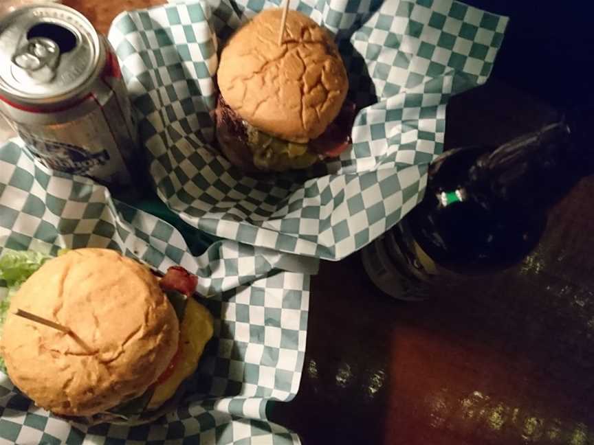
What's the span of the burger patty @ column 274, row 147 along its longest direction (metres)?
Answer: 0.093 m
the burger @ column 282, row 95, width
Measure in metres.
Answer: 0.110 m
